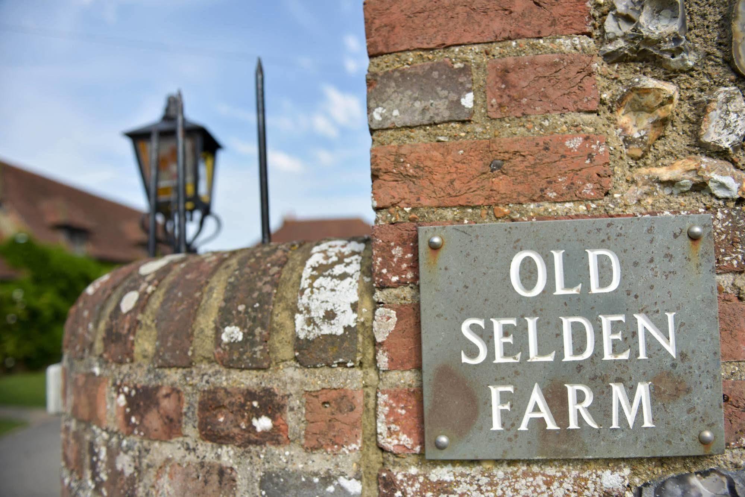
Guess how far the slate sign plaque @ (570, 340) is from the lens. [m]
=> roughly 0.626 m
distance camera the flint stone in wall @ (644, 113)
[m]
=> roughly 0.655 m
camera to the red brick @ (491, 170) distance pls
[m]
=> roughly 0.643 m
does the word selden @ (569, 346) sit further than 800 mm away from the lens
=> no
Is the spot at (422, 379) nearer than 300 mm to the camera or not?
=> no
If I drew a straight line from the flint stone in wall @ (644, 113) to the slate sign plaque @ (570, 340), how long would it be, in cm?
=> roughly 23.3 cm
